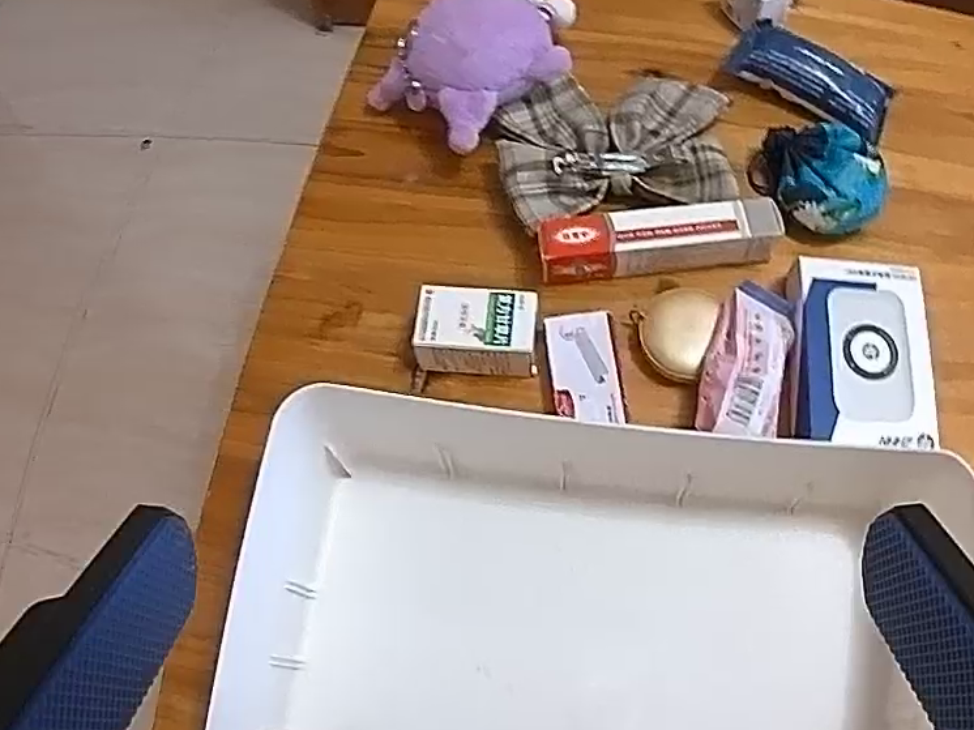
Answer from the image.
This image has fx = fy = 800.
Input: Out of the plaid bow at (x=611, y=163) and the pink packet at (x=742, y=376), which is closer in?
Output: The pink packet.
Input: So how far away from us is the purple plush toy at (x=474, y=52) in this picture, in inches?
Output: About 19.0 in.
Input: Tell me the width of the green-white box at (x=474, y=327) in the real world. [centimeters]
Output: About 4.3 cm.
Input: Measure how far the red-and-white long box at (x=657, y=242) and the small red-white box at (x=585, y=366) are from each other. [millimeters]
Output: About 81 mm.
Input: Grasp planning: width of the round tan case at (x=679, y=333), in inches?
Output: About 1.7 in.
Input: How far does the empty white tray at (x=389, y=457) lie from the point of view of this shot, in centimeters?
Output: About 38.0 cm.
